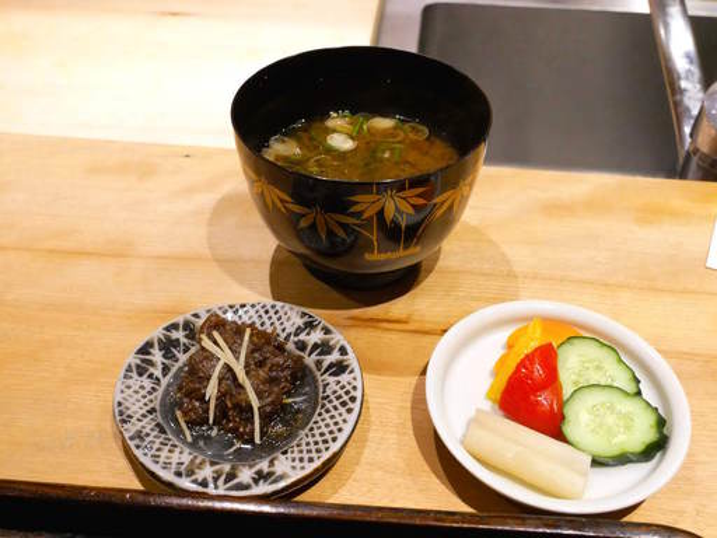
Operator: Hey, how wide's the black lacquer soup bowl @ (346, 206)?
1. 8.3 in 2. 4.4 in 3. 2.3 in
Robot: 2
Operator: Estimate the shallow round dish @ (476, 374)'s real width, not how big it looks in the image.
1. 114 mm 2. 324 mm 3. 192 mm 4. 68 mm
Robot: 1
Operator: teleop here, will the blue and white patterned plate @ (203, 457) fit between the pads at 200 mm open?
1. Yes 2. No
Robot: 1
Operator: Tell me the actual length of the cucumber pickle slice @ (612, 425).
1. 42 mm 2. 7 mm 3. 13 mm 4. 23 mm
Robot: 1
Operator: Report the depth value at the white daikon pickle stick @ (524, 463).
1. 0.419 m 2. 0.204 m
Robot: 1
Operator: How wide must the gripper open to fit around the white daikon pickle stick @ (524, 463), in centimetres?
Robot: 1.9 cm
